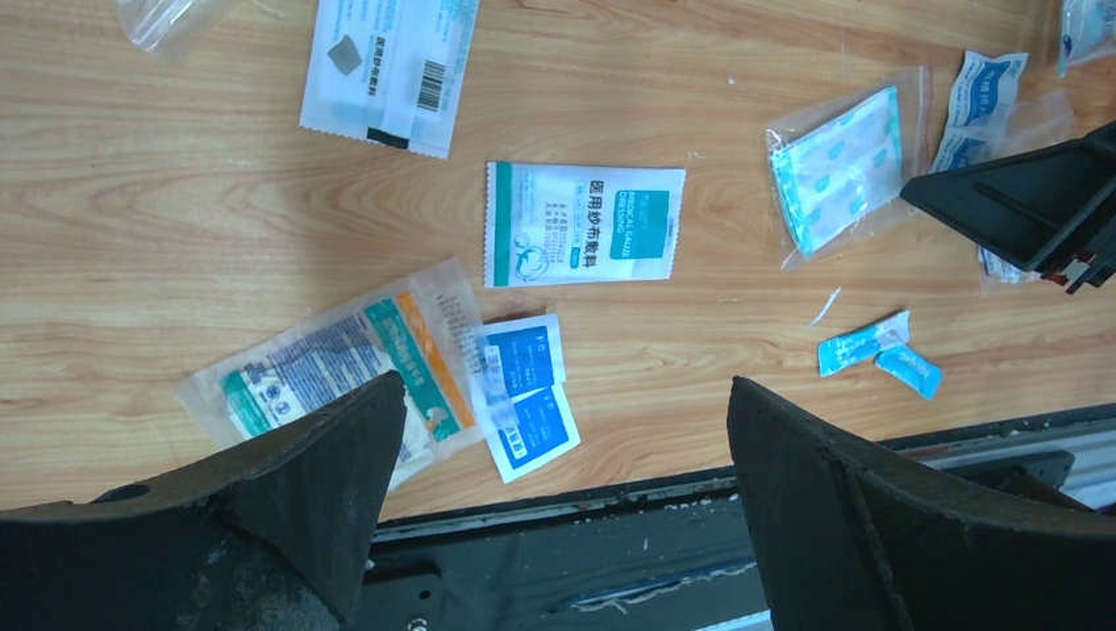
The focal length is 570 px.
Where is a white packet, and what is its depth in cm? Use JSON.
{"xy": [579, 220], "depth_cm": 28.0}
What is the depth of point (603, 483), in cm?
34.9
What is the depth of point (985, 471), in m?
0.497
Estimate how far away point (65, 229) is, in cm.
21.0
